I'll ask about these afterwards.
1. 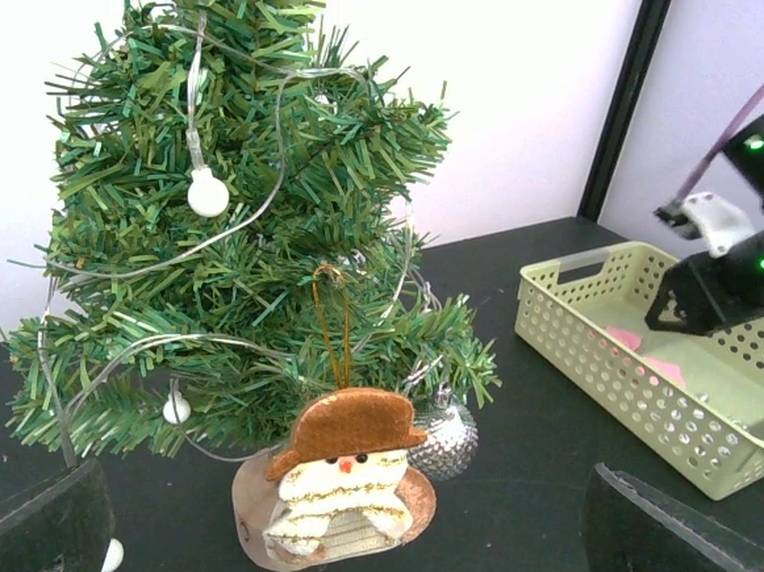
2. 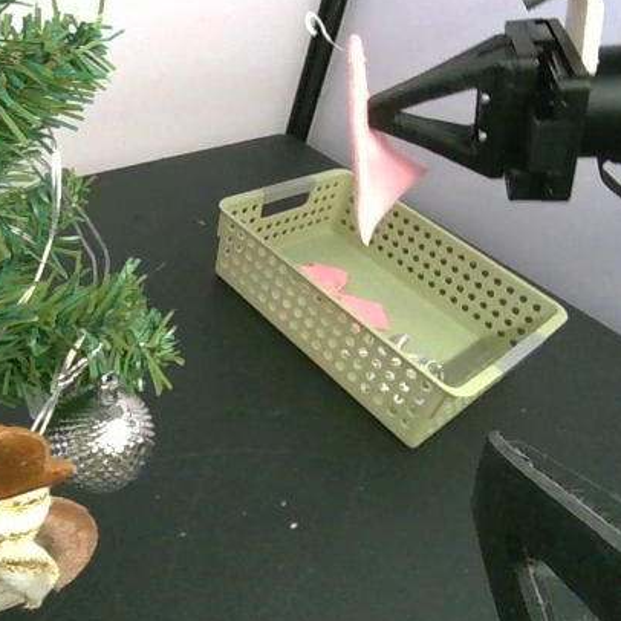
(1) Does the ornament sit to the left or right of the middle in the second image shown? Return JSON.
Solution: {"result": "left"}
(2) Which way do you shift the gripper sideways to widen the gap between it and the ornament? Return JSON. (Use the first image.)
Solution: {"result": "right"}
